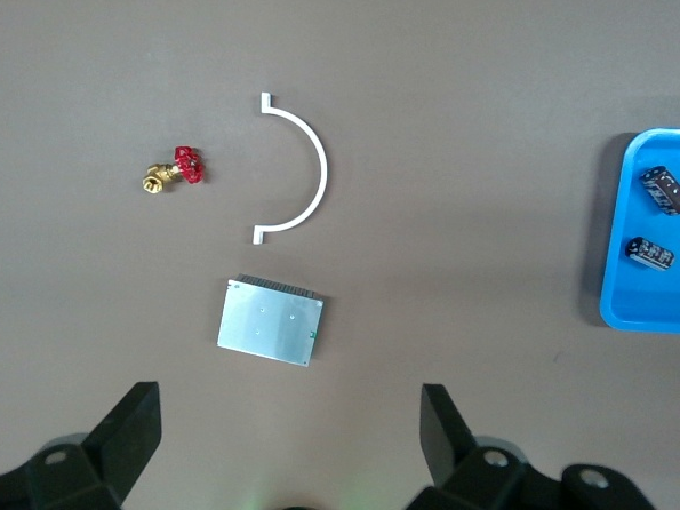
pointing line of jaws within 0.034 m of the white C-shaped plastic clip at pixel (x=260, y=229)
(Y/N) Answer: N
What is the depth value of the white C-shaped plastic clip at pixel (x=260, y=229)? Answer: Estimated at 0.596 m.
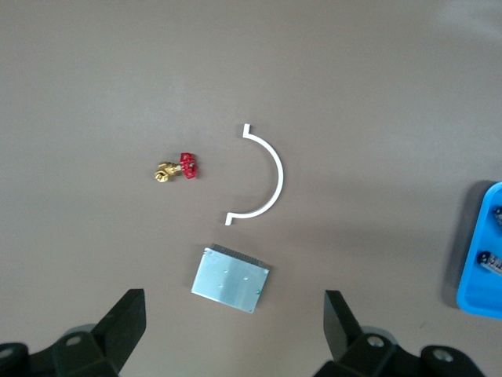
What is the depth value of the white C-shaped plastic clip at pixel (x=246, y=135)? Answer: Estimated at 0.576 m.
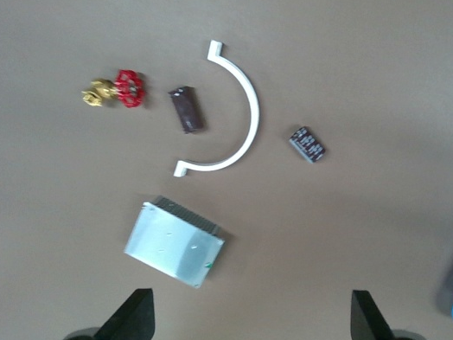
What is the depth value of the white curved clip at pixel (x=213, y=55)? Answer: Estimated at 0.449 m.
